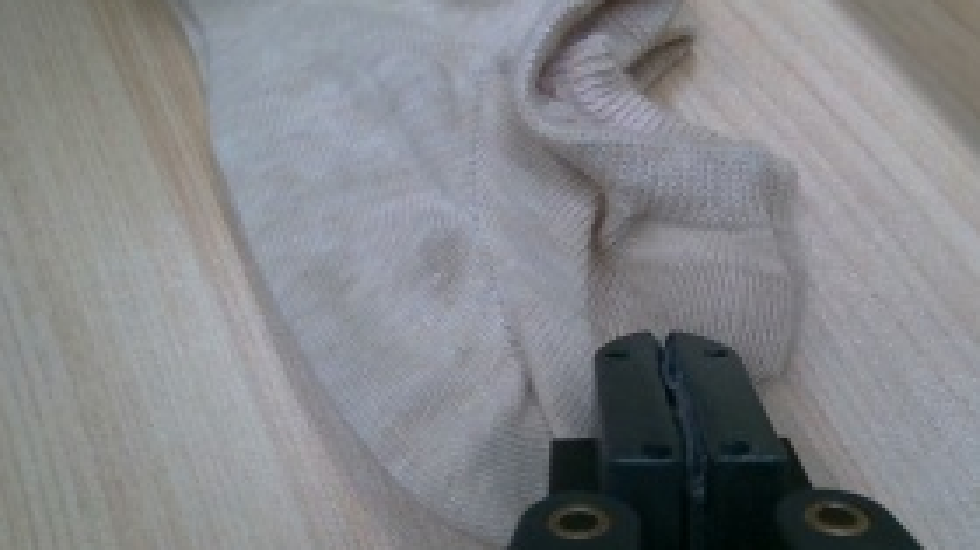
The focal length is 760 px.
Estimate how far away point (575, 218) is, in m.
0.114
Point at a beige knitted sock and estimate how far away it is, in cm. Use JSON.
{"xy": [495, 218], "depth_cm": 11.5}
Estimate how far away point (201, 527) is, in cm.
11.7
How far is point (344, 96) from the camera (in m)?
0.127
